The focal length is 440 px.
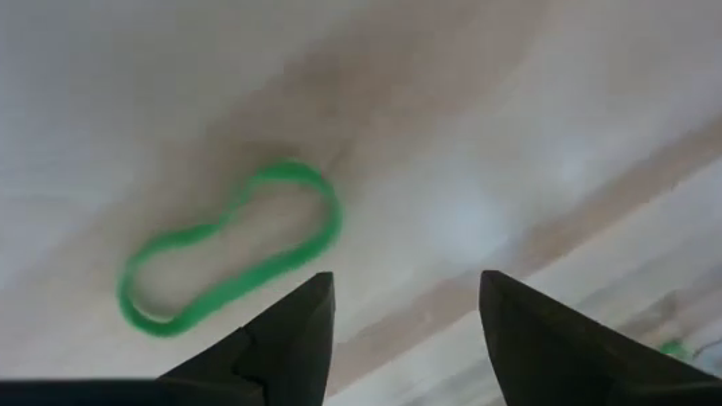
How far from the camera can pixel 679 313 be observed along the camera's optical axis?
25.2 centimetres

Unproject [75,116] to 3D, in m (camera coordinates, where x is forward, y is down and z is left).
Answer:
(0.091, -0.018, 0.059)

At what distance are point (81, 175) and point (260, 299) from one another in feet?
0.209

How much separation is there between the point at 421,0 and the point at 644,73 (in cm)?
7.8

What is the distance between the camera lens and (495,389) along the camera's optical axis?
243 millimetres

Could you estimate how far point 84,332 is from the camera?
12.9 centimetres

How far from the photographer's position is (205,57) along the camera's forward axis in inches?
3.58

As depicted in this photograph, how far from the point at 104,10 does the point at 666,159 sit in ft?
0.577

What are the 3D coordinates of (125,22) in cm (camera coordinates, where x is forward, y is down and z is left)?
(8.3, -3.4, 4.4)

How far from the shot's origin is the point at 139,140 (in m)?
0.098

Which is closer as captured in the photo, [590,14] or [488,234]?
[590,14]

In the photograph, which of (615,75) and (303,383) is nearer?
(303,383)

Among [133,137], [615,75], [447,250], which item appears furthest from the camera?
[447,250]

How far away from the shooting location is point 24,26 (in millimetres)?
79

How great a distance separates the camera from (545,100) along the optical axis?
0.122 meters

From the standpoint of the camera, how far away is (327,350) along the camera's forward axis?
0.303 ft

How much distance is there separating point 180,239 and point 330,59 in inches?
2.42
